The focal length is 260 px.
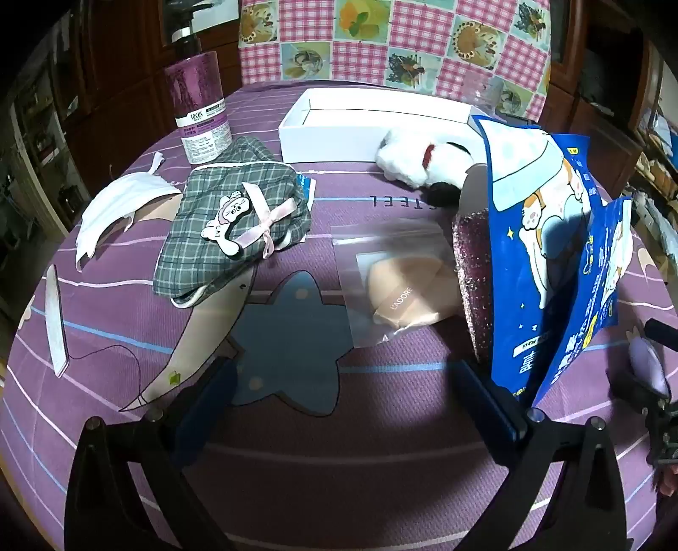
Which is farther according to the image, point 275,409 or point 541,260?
point 275,409

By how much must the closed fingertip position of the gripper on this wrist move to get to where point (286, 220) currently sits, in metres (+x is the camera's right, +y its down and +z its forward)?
(-0.030, -0.068, 0.001)

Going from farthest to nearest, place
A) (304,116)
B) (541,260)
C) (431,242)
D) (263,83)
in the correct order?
(263,83) → (304,116) → (431,242) → (541,260)

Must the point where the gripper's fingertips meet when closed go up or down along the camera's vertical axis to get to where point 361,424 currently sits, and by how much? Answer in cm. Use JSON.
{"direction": "down", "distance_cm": 2.5}

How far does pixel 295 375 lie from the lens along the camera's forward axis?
0.11m

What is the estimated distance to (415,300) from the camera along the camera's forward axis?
12.7cm

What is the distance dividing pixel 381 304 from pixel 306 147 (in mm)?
170

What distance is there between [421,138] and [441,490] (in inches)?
9.25

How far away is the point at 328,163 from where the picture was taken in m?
0.23

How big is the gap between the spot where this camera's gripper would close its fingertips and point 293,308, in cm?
3.5

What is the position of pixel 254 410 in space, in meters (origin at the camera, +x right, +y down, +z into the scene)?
(-0.041, 0.057, 0.102)

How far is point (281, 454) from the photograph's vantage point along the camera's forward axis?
0.298ft

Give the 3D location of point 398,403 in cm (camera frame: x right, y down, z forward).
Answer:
(2.4, 5.3, 10.5)

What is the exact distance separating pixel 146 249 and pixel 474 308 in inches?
8.83

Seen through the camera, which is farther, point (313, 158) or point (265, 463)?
point (313, 158)

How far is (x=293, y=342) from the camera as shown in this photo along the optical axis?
123 mm

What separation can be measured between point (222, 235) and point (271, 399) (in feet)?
0.27

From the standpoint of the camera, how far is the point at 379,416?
4.03 inches

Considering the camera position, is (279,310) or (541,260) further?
(279,310)

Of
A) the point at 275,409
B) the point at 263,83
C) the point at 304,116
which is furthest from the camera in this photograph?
the point at 263,83

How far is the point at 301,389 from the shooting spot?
10.9cm

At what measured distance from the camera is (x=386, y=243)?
0.535 ft

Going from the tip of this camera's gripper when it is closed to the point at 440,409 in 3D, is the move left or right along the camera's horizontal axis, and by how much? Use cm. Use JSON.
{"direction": "right", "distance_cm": 4.4}

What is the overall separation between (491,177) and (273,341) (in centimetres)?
11.5

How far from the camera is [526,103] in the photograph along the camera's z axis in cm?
41.0

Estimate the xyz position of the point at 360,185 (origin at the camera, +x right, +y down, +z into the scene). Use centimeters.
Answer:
(1.3, -8.2, 20.4)

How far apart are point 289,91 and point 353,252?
1.772 feet
